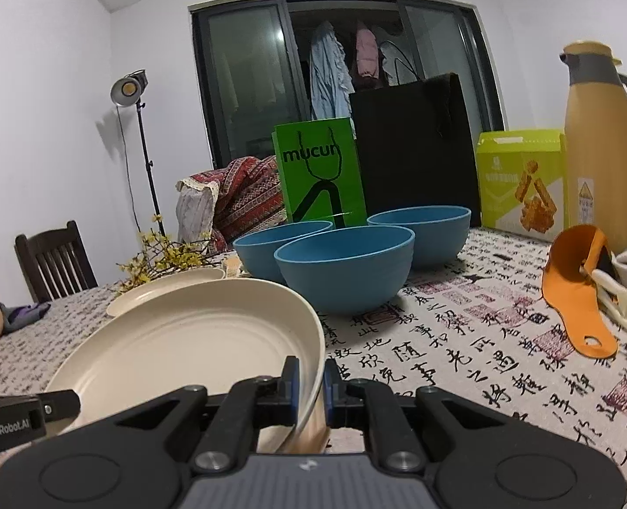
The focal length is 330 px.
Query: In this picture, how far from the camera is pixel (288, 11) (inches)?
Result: 75.7 in
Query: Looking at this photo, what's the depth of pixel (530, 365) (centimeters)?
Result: 18.9 cm
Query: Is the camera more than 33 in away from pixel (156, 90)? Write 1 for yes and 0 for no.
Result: 1
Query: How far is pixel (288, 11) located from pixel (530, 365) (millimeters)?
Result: 2606 mm
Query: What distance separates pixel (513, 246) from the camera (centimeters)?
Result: 46.6 cm
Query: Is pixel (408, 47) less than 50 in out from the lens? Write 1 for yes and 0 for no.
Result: 0
